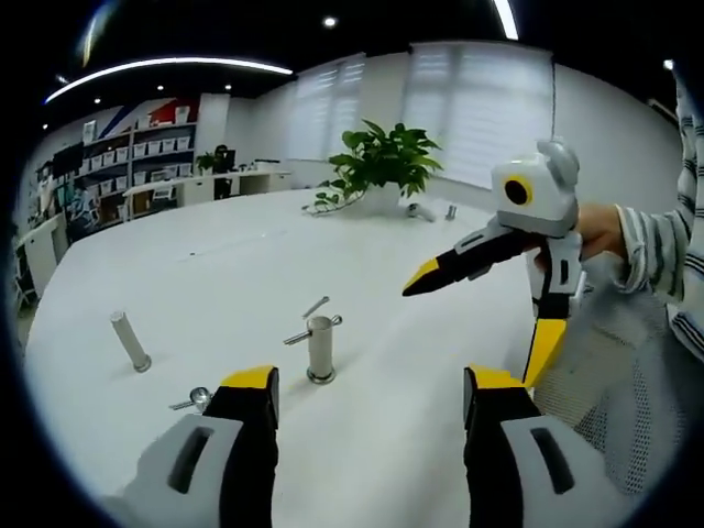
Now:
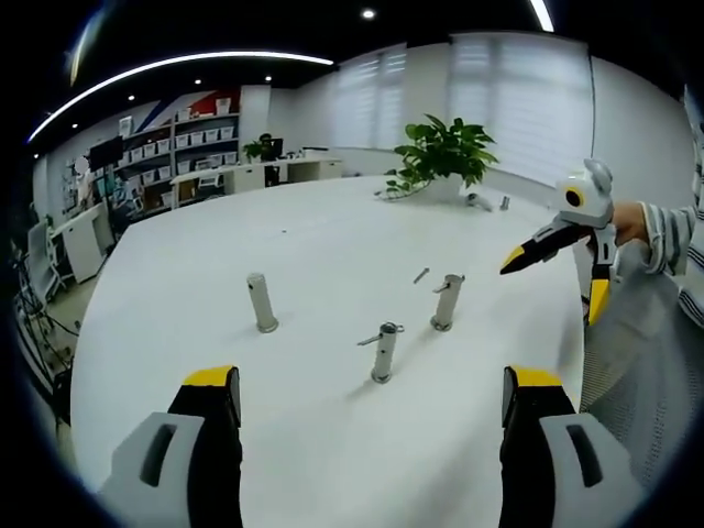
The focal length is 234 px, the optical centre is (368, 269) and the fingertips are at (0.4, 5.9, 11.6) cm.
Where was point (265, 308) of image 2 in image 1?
[134, 346]
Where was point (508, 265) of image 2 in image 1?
[415, 284]
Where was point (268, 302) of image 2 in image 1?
[136, 340]
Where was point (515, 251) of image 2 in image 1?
[426, 265]
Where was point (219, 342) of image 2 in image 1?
[98, 382]
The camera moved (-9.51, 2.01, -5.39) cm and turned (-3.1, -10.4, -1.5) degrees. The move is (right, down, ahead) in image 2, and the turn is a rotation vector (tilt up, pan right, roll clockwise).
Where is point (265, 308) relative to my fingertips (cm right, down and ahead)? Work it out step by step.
Match in image 1: (134, 346)
Lens distortion: too large to triangulate
Depth by eye ≈ 22.5 cm
Right of the camera ≈ -10.7 cm
Down from the camera ≈ 4.1 cm
From the fingertips = (right, down, depth) - fingertips = (-10.7, 4.1, 22.5) - (0.4, 5.9, 11.6) = (-11.1, -1.8, 10.9) cm
Between the fingers? no
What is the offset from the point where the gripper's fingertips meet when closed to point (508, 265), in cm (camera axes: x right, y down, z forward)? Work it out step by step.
Match in image 1: (415, 284)
Lens distortion: too large to triangulate
Depth by eye ≈ 27.6 cm
Right of the camera ≈ 19.0 cm
Down from the camera ≈ -0.5 cm
From the fingertips = (right, down, depth) - fingertips = (19.0, -0.5, 27.6) - (0.4, 5.9, 11.6) = (18.6, -6.4, 16.0) cm
Between the fingers? no
